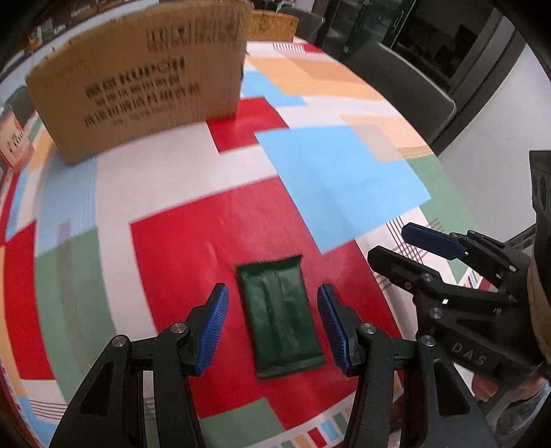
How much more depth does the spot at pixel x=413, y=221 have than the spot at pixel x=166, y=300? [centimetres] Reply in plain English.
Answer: The distance from the camera to the spot at pixel x=413, y=221 exceeds that to the spot at pixel x=166, y=300 by 8.1cm.
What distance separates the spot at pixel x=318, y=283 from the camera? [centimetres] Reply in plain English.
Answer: The camera depth at the spot at pixel x=318, y=283 is 17.0cm.
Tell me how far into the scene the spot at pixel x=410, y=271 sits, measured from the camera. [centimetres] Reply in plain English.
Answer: The range from the camera to the spot at pixel x=410, y=271 is 10.3cm.
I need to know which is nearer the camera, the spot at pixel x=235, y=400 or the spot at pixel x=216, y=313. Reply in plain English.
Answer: Of the spot at pixel x=235, y=400 and the spot at pixel x=216, y=313, the camera is closer to the spot at pixel x=216, y=313.
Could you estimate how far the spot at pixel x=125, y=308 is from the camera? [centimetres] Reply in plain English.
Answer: In this image, the depth of the spot at pixel x=125, y=308 is roughly 13.2cm.
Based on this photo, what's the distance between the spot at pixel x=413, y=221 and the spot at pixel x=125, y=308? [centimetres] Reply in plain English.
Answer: From the spot at pixel x=413, y=221 to the spot at pixel x=125, y=308 it is 31.7cm.
